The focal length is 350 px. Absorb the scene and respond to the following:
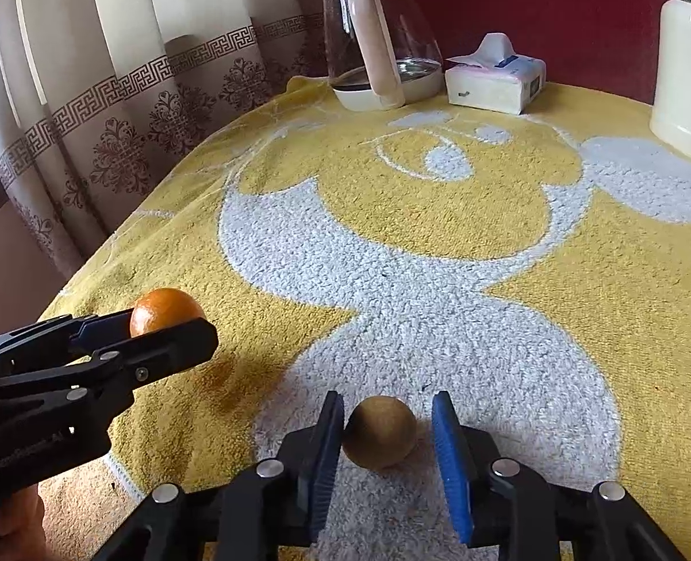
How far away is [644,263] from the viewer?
152mm

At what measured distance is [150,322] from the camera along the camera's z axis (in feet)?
0.454

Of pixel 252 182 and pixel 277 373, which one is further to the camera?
pixel 252 182

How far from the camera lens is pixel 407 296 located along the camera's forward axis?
181mm

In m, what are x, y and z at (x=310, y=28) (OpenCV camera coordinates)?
(-0.120, -0.710, 0.808)

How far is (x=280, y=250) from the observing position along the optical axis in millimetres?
240

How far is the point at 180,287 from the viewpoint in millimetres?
244

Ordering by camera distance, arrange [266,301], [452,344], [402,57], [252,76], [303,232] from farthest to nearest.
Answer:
1. [252,76]
2. [402,57]
3. [303,232]
4. [266,301]
5. [452,344]

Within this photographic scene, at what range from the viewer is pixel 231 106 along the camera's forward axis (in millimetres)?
729

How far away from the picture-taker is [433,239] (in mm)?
208

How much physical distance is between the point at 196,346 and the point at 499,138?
286mm

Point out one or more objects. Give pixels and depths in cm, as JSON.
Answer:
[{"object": "small brown round fruit", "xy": [380, 438], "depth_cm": 11.1}]

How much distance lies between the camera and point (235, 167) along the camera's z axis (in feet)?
1.205

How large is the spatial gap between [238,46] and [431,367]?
813 millimetres

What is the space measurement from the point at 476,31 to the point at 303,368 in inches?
37.14

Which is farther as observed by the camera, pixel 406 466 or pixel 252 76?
pixel 252 76

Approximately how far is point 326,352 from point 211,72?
776mm

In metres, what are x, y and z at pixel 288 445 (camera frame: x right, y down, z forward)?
(-0.017, 0.045, 0.090)
